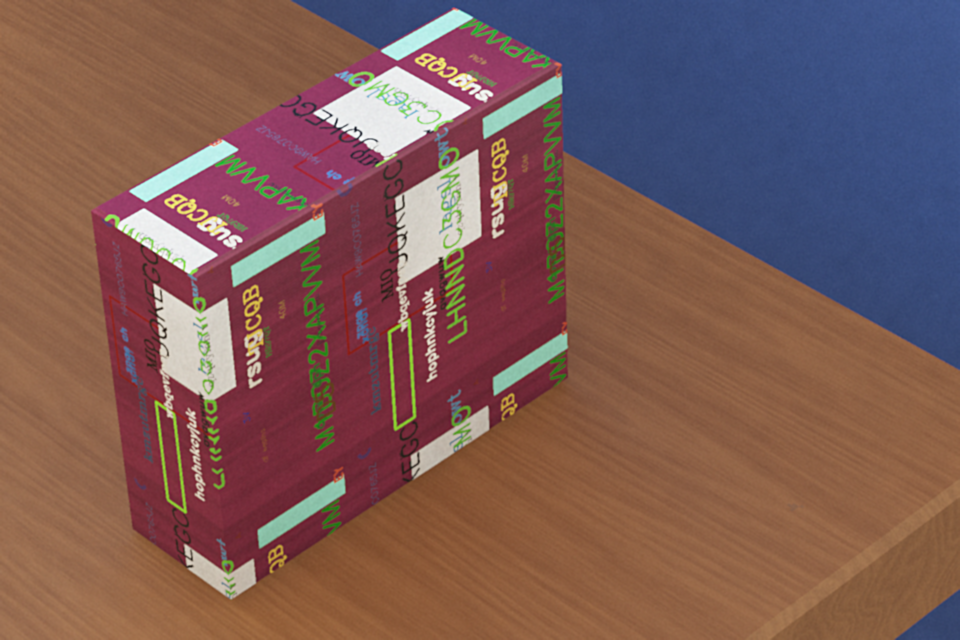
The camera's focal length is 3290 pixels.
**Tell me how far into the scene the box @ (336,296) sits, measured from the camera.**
About 593 mm

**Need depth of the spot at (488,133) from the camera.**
About 604 mm

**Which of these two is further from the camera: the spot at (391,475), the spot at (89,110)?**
The spot at (89,110)

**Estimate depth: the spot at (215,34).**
About 762 mm

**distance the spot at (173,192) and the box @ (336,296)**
About 36 mm

